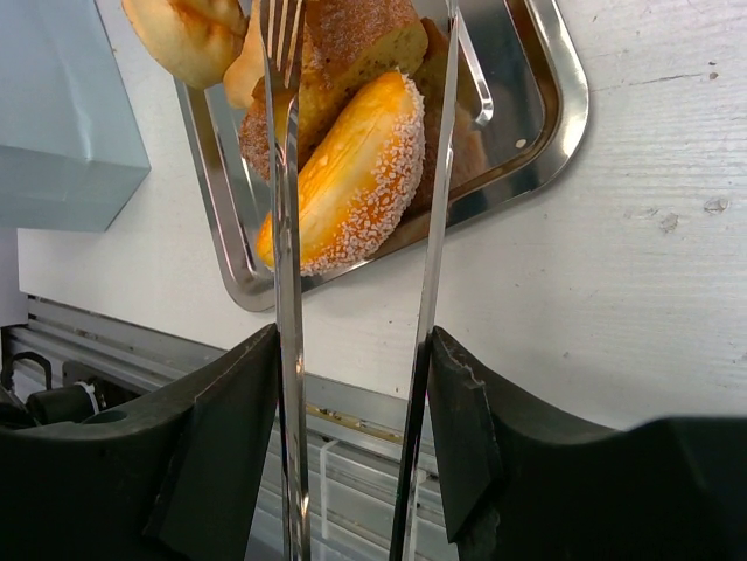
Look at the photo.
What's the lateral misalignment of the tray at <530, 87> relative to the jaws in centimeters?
right: 7.6
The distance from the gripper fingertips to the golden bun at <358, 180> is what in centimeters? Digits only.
8.2
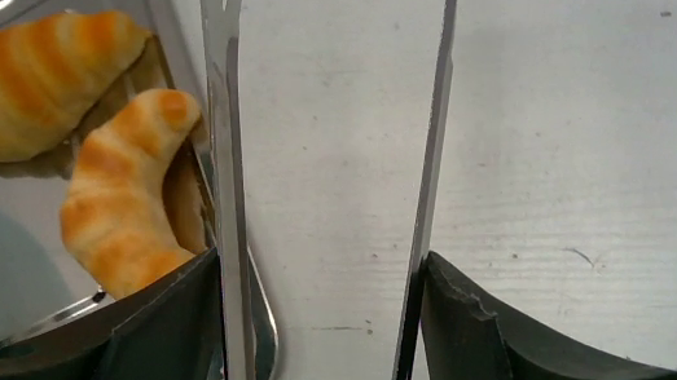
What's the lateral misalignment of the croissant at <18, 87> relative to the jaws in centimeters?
left: 17.3
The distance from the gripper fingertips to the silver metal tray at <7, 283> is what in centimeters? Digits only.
23.9
